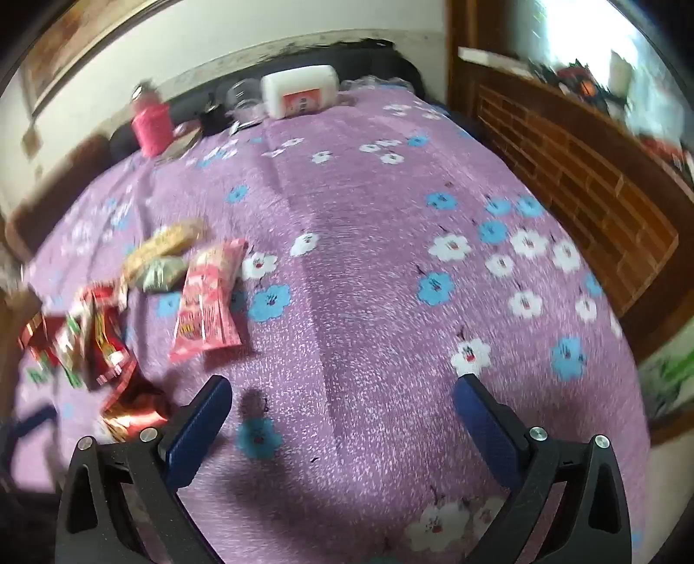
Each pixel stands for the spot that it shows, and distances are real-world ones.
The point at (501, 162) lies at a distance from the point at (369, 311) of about 8.2 inches.
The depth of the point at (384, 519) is 3.1 inches.
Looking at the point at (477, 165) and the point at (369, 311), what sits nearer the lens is the point at (369, 311).
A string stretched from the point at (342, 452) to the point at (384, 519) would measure 1.4 inches.
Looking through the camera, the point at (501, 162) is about 7.9 inches away.
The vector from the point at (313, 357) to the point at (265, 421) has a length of 1.5 inches.
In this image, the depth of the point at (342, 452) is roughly 3.9 inches.
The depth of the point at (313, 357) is 4.9 inches.
